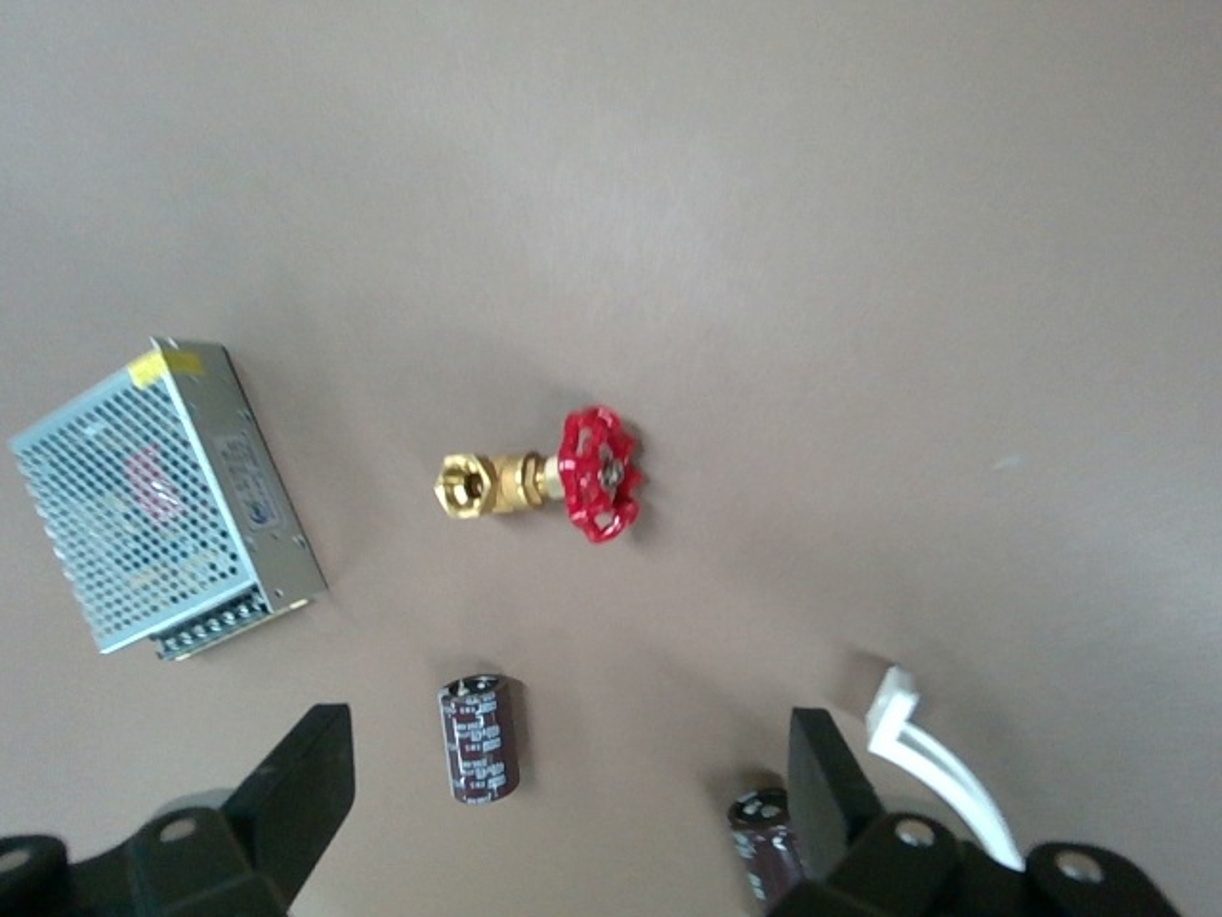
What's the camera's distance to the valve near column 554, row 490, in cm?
Its depth is about 28.4 cm.
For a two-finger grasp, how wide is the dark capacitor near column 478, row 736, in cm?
roughly 2.8 cm
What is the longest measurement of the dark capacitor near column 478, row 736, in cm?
About 5.2 cm.
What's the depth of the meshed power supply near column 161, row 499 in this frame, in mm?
That's 324 mm.
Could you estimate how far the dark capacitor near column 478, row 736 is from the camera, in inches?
Maybe 12.2 in.
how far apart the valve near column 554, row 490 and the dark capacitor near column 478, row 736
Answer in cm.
The distance is about 11.2 cm.
